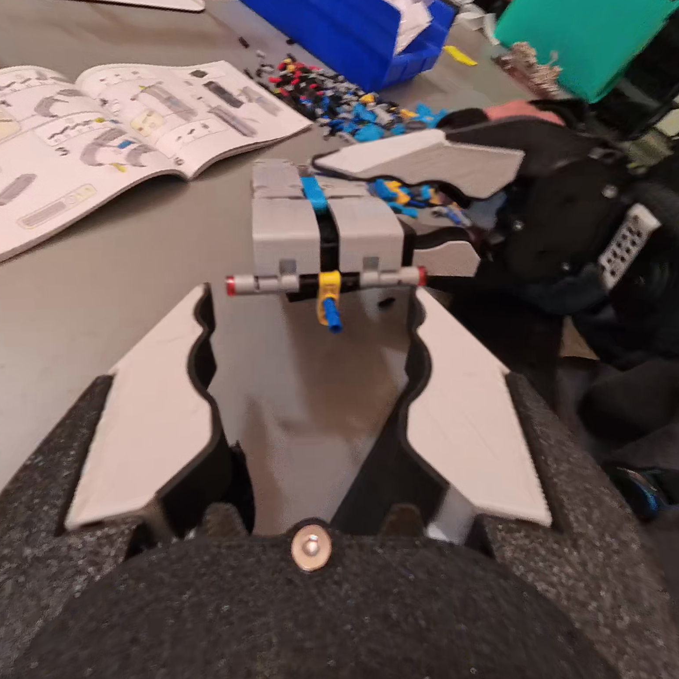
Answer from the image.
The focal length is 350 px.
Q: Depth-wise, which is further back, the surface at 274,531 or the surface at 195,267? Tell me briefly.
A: The surface at 195,267 is farther.
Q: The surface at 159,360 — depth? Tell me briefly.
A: Around 9.0 centimetres.
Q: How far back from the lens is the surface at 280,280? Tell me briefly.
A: It's roughly 12.8 centimetres from the lens.
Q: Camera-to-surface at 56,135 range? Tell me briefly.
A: About 21.2 centimetres.
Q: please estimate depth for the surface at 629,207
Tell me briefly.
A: Approximately 18.6 centimetres.
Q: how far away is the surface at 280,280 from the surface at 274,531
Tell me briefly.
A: Estimated: 12.4 centimetres.
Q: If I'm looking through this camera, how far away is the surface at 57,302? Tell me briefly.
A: Maybe 18.0 centimetres.
